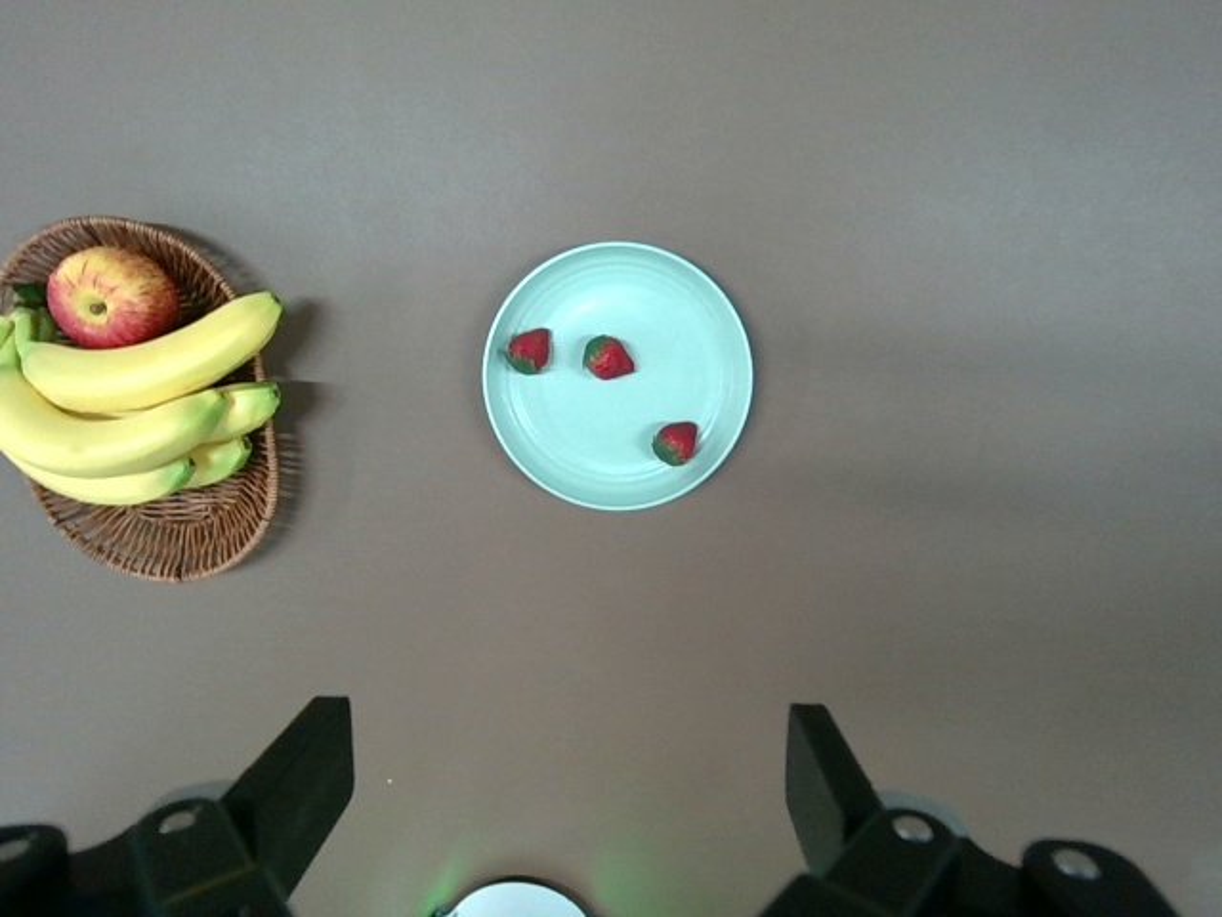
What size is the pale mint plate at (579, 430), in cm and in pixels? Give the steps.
Real size ~ 19.9 cm
Opposite edges: (617, 241), (617, 509)
Size in the image = 509 - 241 = 268 px
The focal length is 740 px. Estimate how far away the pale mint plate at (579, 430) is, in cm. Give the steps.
Depth = focal length * real size / size in the image = 740 * 19.9 / 268 = 54.9 cm
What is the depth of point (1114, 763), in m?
0.649
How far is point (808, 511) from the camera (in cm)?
59.5
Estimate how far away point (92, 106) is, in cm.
52.8
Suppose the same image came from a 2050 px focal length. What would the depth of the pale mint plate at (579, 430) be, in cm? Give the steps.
Depth = focal length * real size / size in the image = 2050 * 19.9 / 268 = 152.2 cm
